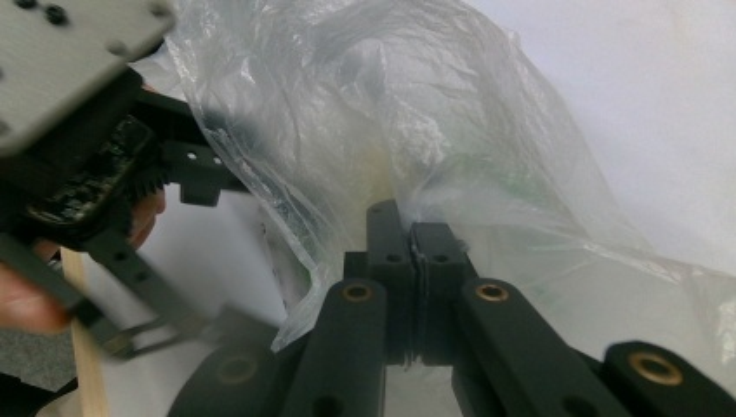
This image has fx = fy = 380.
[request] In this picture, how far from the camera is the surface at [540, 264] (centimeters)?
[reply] 19.3
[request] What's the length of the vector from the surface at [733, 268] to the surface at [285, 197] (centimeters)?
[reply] 22.6
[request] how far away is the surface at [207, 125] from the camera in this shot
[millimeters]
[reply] 172
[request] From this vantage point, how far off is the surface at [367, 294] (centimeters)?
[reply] 7.0
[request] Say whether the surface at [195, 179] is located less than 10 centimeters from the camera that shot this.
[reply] No
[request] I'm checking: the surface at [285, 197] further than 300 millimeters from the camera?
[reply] No
